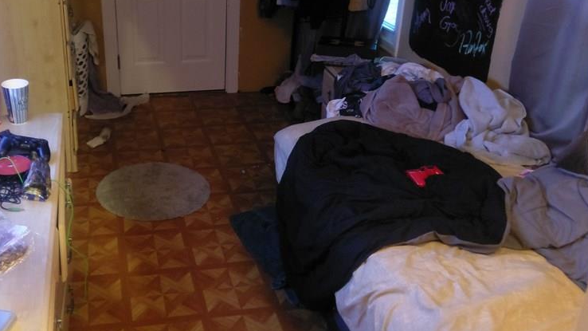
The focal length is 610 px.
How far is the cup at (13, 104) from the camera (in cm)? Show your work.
Edges: (15, 78), (14, 124)
Actual size ≈ 15.9 cm
Size in pixels = √((15 - 14)² + (124 - 78)²) = 46 px
Depth = focal length × actual size / size in pixels = 610 × 15.9 / 46 = 210.8 cm
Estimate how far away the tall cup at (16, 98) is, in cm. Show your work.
Edges: (14, 78), (14, 124)
Actual size ≈ 15.9 cm
Size in pixels = 124 - 78 = 46 px
Depth = focal length × actual size / size in pixels = 610 × 15.9 / 46 = 210.8 cm
